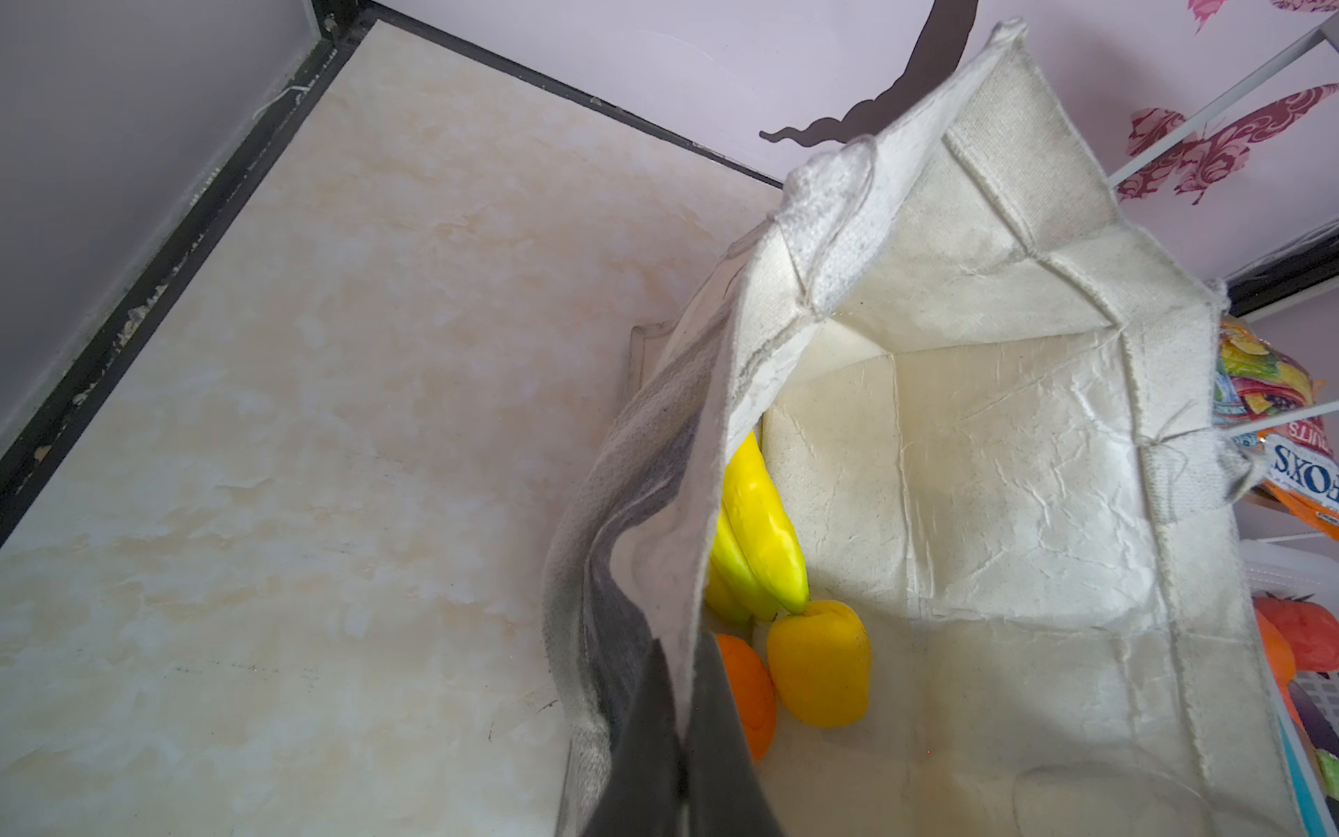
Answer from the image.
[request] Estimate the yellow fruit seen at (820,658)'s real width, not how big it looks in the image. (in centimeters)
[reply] 6.0 cm
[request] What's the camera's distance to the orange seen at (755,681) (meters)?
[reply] 0.293 m
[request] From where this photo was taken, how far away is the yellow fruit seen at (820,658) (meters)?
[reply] 0.277 m
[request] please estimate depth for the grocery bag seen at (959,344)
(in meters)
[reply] 0.285 m
